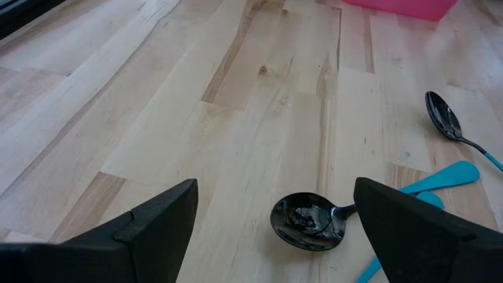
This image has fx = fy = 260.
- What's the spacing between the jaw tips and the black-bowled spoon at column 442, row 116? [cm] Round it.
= 22
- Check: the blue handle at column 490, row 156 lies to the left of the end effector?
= No
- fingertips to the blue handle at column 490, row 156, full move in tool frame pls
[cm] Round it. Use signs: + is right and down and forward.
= 20, 3, 11
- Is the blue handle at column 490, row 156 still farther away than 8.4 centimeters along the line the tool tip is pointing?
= Yes
